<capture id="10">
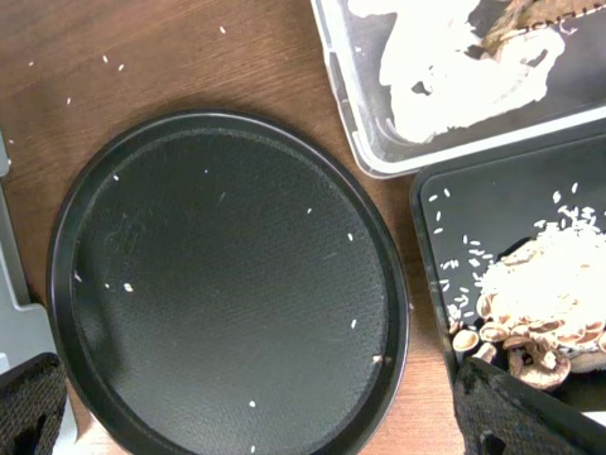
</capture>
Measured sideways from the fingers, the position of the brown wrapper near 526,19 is one hundred seventy-seven millimetres right.
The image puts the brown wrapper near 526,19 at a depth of two hundred seventy millimetres.
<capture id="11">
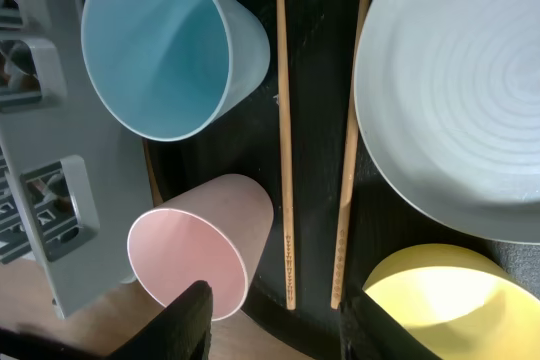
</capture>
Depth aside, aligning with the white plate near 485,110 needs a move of one hundred twenty millimetres right and thirty-one millimetres up.
